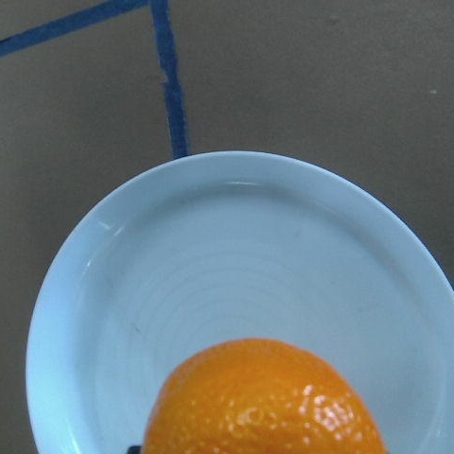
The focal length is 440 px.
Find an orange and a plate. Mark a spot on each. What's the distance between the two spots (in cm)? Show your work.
Orange: pixel (248, 396), depth ≈ 12.8 cm
Plate: pixel (220, 246), depth ≈ 20.2 cm
Difference across the image ≈ 4.1 cm
Depth difference = 20.2 − 12.8 = 7.4 cm
Total distance = √(difference across the image² + depth difference²) = √(4.1² + 7.4²) = 8.5 cm
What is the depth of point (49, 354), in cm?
20.9
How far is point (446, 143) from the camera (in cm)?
18.2
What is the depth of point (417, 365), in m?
0.175
